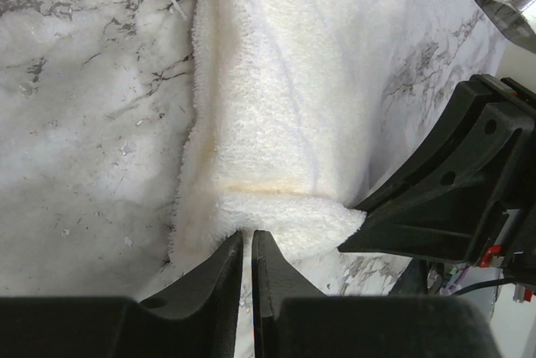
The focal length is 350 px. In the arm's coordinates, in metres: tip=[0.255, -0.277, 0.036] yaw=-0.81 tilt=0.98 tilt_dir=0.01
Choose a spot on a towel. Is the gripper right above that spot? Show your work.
Towel: pixel (292, 55)
Where the gripper would land: (212, 225)
Error right in the image ≈ 0.045 m
Error up in the image ≈ 0.080 m
Image right, in the arm's axes = (cos(yaw), sin(yaw)) = (cos(-0.81), sin(-0.81)) = (0.689, -0.724)
Image up, in the arm's axes = (-sin(yaw), cos(yaw)) = (0.724, 0.689)
Move = error right × image right + error up × image up = 0.045 × (0.689, -0.724) + 0.080 × (0.724, 0.689) = (0.089, 0.023) m
New position = tip + move = (0.255, -0.277) + (0.089, 0.023) = (0.344, -0.254) m
Distance to move = √(0.089² + 0.023²) = 0.092 m
Lined up (within 0.02 m)? 0.092 ≥ 0.02, so no
